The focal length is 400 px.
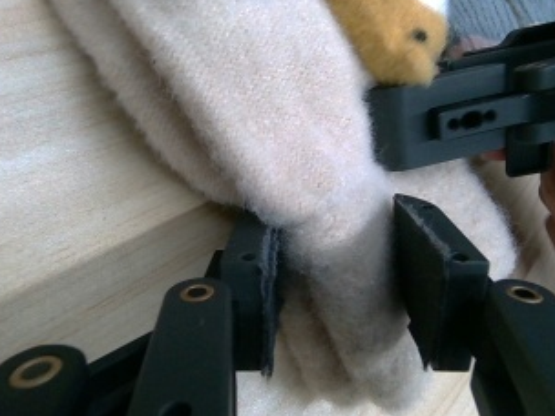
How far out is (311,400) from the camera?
0.10m

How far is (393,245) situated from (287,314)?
0.03 metres

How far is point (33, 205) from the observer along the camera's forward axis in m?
0.09

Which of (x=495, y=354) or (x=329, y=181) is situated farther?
(x=329, y=181)

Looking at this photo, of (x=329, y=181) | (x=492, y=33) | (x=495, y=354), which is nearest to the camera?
(x=495, y=354)

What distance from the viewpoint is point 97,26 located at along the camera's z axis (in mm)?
91

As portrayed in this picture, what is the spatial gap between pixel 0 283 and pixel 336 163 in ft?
0.24

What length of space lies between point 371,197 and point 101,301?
0.209 feet

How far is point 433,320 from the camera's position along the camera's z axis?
2.86 inches

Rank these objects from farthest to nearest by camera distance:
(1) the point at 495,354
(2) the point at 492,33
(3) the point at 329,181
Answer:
(2) the point at 492,33, (3) the point at 329,181, (1) the point at 495,354

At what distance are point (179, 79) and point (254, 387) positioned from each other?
0.07 meters

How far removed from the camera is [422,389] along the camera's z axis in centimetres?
9.9

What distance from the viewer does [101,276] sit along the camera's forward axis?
9.0 centimetres

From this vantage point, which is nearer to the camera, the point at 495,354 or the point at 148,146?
the point at 495,354

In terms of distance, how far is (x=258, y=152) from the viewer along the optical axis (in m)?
0.08

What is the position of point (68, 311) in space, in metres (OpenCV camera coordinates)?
(-0.043, 0.021, 0.085)

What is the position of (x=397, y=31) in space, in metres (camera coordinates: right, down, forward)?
(0.031, -0.046, 0.101)

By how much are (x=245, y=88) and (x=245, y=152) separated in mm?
12

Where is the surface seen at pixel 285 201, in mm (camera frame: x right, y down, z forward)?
(2, -1, 80)

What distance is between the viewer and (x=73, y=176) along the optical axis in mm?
92

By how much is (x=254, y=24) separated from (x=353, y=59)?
0.03 m

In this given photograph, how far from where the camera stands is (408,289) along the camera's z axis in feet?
0.28
